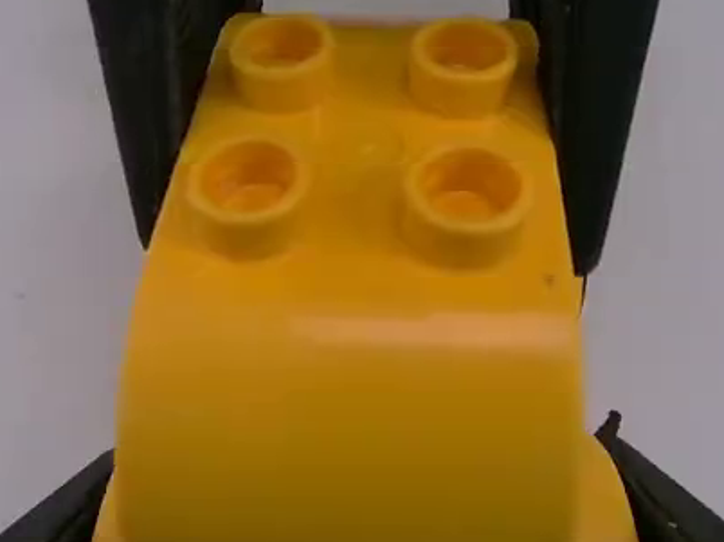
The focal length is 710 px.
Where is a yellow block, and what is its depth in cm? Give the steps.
Location: (353, 418)
Edges: (137, 298), (577, 326)
Size in pixels = √((577 − 137)² + (326 − 298)²) = 441 px
Real size ≈ 3.3 cm
Distance from the camera = focal length × real size ÷ size in pixels = 710 × 3.3 ÷ 441 = 5.3 cm
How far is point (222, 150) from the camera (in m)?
0.057
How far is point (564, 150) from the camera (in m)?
0.062
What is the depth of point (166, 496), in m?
0.053
